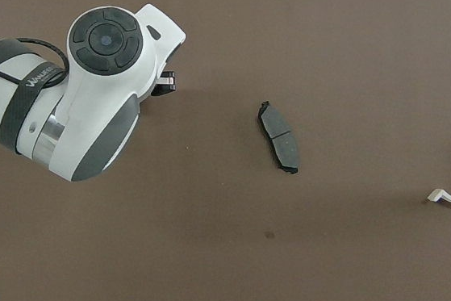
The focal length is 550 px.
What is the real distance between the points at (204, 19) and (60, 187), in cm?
34.8
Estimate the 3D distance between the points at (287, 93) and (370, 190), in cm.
19.7
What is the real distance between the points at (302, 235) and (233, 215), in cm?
11.0
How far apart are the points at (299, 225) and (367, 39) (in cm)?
31.7
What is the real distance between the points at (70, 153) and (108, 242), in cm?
35.6
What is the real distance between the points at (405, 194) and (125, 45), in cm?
56.6
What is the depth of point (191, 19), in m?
0.895
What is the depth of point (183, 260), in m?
0.848
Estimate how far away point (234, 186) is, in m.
0.858
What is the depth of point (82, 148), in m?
0.539
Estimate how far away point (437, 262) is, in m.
0.849
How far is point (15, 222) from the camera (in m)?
0.851
